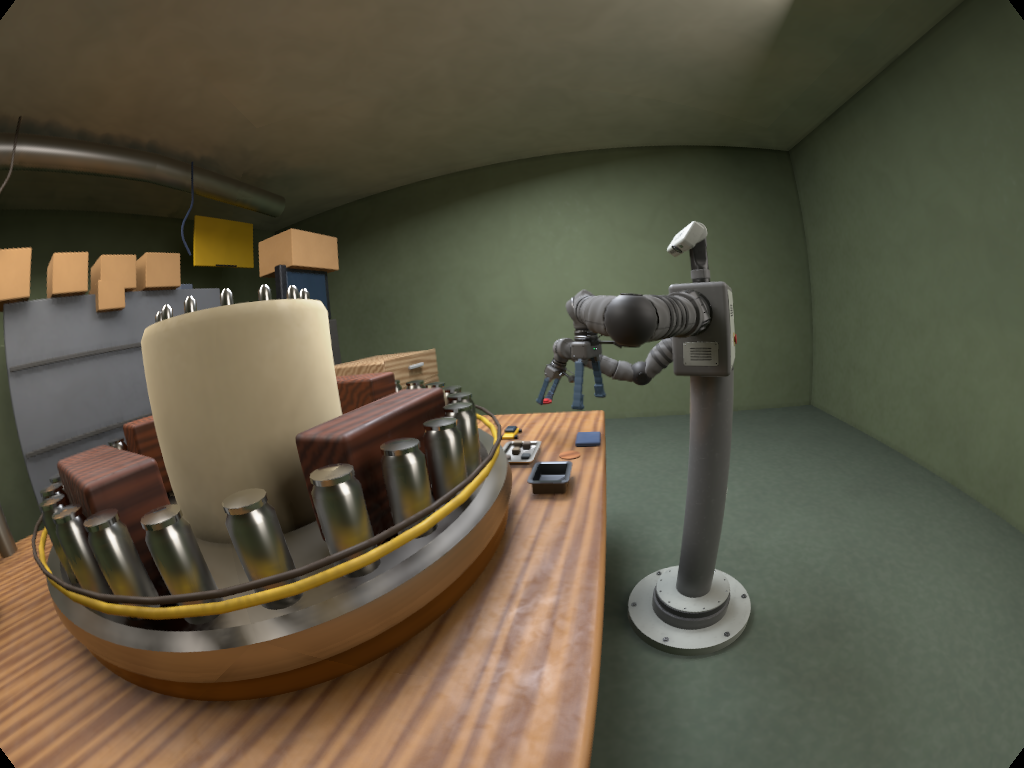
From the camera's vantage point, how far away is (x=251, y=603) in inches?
14.50

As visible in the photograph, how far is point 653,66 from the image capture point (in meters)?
2.06

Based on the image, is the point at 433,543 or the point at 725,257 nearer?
the point at 433,543

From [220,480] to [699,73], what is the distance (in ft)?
12.37

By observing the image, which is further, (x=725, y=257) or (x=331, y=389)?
(x=725, y=257)

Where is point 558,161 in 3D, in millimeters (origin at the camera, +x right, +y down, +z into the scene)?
(545, -2610, 3893)

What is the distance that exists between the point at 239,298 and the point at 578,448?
5317 mm

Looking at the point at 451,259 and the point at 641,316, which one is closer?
the point at 641,316

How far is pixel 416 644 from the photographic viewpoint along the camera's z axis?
0.53 meters

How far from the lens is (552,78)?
231.5 centimetres

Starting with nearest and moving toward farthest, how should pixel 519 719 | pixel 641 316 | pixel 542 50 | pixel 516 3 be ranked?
pixel 519 719, pixel 641 316, pixel 516 3, pixel 542 50

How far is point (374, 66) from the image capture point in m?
1.87

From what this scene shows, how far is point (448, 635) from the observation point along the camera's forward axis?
553 mm

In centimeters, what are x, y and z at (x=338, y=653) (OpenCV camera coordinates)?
(-26.5, 41.2, 43.3)

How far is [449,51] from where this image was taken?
6.118ft

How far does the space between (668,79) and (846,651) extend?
380.6cm

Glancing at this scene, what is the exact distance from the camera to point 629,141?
11.553ft

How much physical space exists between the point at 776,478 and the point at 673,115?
3402mm

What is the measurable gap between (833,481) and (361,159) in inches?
204.47

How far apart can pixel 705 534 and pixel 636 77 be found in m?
3.23

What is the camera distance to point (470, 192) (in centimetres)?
419.5

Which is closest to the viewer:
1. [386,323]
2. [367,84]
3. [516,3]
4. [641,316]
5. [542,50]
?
[641,316]

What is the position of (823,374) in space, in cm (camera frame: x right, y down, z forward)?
(362.9, -11.1, 336.6)
